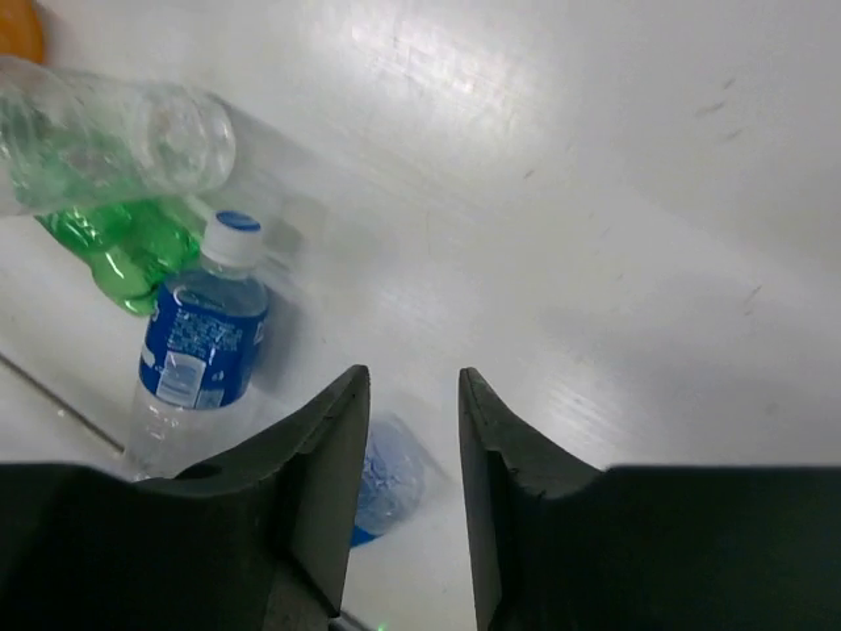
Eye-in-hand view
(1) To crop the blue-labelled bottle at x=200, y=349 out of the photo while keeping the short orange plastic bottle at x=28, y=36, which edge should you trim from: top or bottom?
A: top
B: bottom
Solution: B
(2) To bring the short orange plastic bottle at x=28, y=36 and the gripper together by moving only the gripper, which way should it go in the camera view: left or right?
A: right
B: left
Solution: B
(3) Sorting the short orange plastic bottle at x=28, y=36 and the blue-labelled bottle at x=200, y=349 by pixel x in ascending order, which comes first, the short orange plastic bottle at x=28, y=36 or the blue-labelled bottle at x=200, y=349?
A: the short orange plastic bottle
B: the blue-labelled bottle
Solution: A
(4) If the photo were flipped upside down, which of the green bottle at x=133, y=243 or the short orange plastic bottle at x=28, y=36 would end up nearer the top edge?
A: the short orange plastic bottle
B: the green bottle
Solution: B
